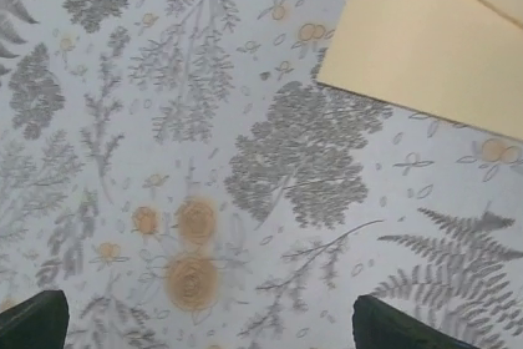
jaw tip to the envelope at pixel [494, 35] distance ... 0.240 m.
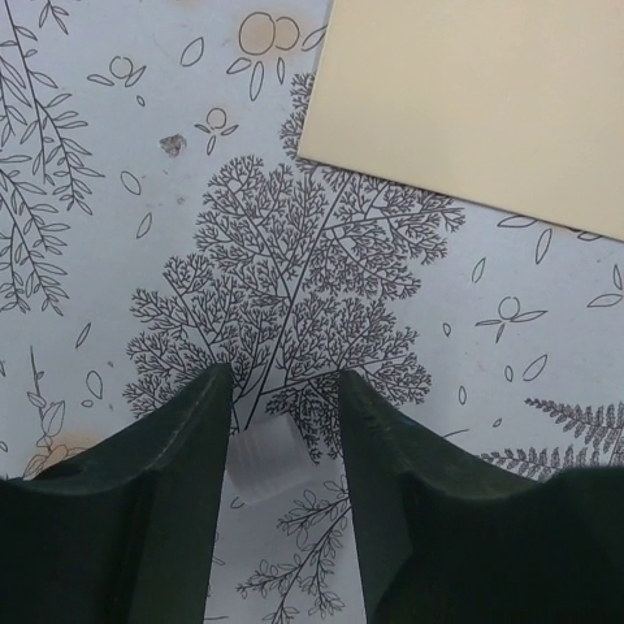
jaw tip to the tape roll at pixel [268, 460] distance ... 0.028 m.
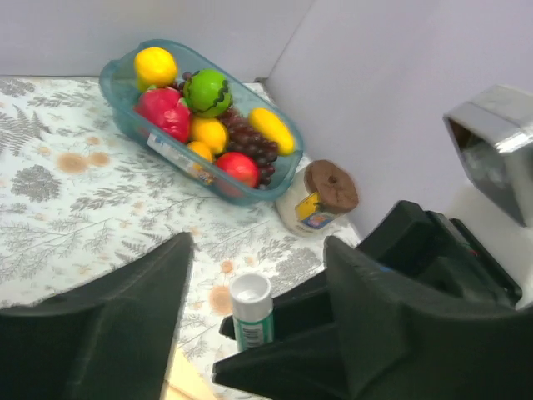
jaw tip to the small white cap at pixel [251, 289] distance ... 0.021 m.
